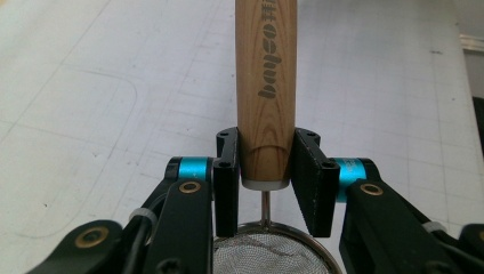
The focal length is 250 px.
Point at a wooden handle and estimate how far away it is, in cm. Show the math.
Pixel: (266, 17)
Edge pixels: (238, 95), (295, 95)
Apparent size = 295 − 238 = 57 px
True size ≈ 1.9 cm
Depth = focal length × true size ÷ apparent size = 250 × 1.9 ÷ 57 = 8.3 cm
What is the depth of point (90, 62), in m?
0.246
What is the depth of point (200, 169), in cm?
7.5
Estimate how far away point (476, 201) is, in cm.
16.5
